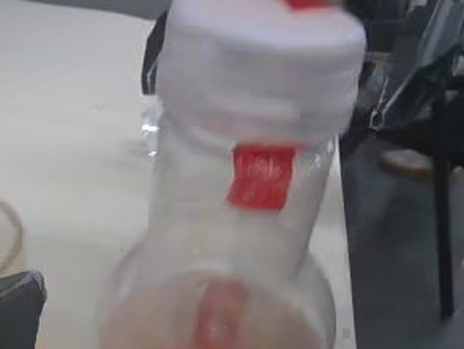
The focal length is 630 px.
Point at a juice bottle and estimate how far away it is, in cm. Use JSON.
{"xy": [259, 291], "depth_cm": 14.0}
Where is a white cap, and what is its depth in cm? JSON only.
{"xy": [259, 65], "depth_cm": 10.9}
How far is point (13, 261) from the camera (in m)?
0.214
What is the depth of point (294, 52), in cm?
10.8
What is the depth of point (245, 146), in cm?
11.7
